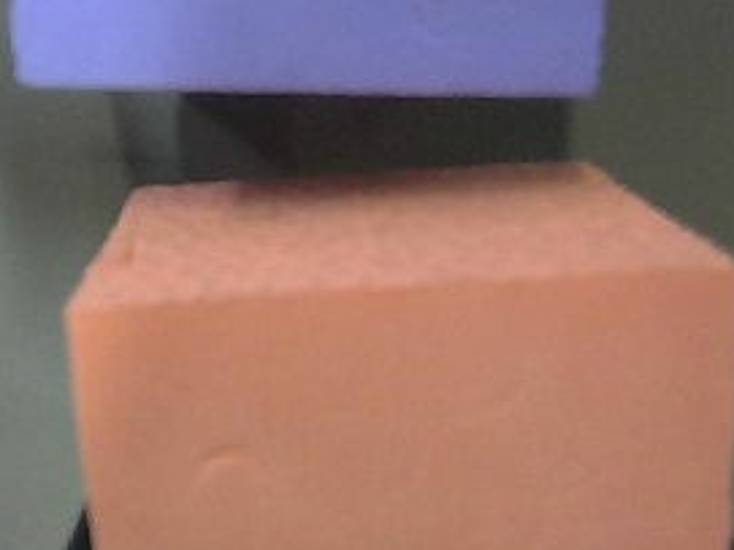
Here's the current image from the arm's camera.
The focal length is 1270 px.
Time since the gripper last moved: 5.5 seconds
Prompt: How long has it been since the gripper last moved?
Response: 5.5 seconds

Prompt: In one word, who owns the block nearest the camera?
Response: Unknown

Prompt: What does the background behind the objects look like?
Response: Plain, blurry and greyish-green

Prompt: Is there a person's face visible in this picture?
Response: No, there isn't.

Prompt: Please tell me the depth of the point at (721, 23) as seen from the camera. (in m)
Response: 0.191

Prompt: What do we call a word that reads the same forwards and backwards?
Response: A word that reads the same in both directions is called a palindrome.

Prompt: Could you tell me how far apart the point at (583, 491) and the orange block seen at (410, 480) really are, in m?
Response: 0.016

